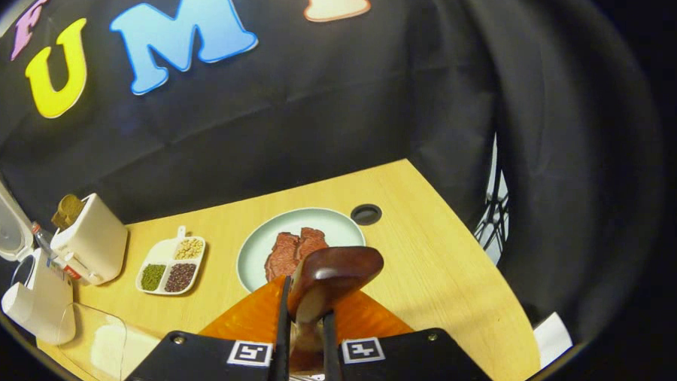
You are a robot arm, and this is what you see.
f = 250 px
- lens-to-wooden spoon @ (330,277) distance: 7.8 centimetres
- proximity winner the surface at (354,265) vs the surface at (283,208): The surface at (354,265)
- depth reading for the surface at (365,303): 11.0 centimetres
